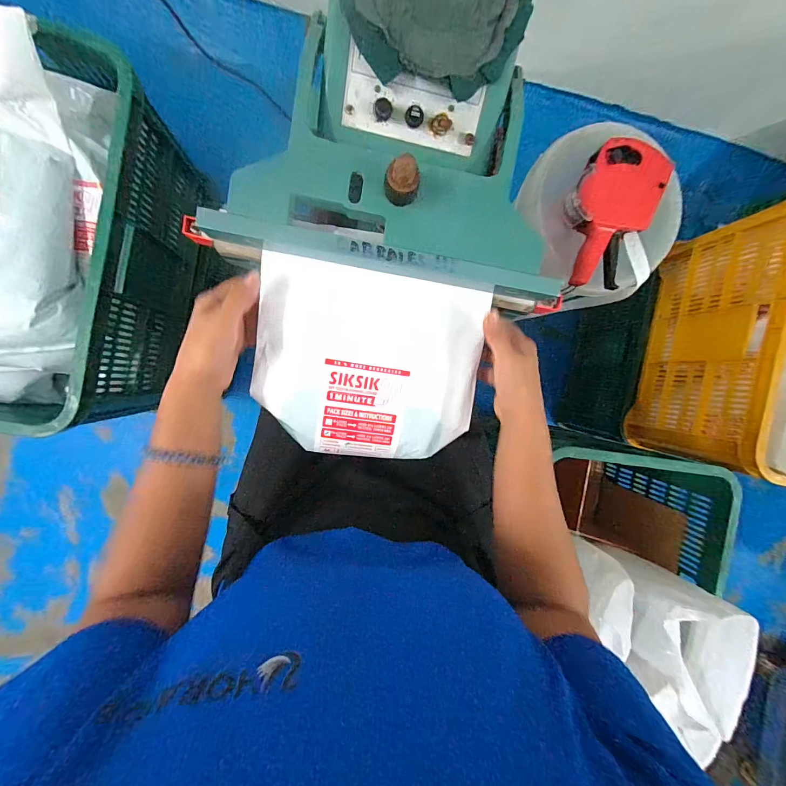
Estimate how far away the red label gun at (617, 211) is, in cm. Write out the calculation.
Edges: (642, 140), (563, 294)
True size ~ 27.0 cm
Apparent size = sqrt((642 - 563)**2 + (294 - 140)**2) = 173 px
Focal length ~ 350 px
Depth = focal length * true size / apparent size = 350 * 27.0 / 173 = 54.6 cm
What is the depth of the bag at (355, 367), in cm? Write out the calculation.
Edges: (255, 345), (475, 385)
True size ~ 25.3 cm
Apparent size = sqrt((475 - 255)**2 + (385 - 345)**2) = 224 px
Depth = focal length * true size / apparent size = 350 * 25.3 / 224 = 39.5 cm
